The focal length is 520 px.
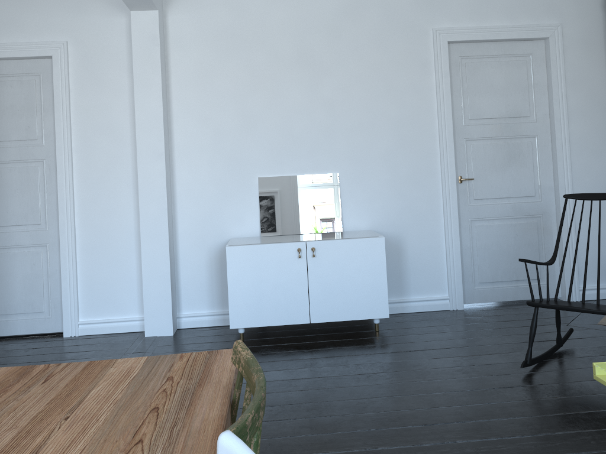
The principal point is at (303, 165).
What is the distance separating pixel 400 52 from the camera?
4587 millimetres

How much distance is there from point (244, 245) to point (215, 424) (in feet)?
9.37

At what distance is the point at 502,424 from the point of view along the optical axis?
8.04 ft

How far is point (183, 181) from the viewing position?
4438mm

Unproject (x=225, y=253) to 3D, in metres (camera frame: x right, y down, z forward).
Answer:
(-0.66, 0.76, 4.44)

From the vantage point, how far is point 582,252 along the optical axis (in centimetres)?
463

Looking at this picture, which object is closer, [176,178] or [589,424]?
[589,424]

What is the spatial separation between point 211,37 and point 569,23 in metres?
3.19

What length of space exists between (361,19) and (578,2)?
198cm

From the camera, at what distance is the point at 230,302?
3.88 m

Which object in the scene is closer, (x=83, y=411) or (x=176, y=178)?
(x=83, y=411)

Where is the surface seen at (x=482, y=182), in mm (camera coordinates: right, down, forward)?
(1602, 161, 4647)

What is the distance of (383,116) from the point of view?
4.56 metres

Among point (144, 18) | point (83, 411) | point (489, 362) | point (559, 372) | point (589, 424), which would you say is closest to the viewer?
point (83, 411)

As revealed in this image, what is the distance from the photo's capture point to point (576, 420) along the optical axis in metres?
2.46

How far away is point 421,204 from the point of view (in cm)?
455

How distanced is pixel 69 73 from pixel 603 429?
4.38 m

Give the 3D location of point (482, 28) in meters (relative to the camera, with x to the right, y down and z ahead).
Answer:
(1.58, -1.21, 4.61)

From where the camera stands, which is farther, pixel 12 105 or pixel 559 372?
pixel 12 105

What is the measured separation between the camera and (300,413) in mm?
2679

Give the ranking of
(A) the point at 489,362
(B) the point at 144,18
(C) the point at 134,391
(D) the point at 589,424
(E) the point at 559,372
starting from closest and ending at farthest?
(C) the point at 134,391 → (D) the point at 589,424 → (E) the point at 559,372 → (A) the point at 489,362 → (B) the point at 144,18

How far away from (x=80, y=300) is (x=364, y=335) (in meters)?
2.36

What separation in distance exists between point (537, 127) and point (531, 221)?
84cm
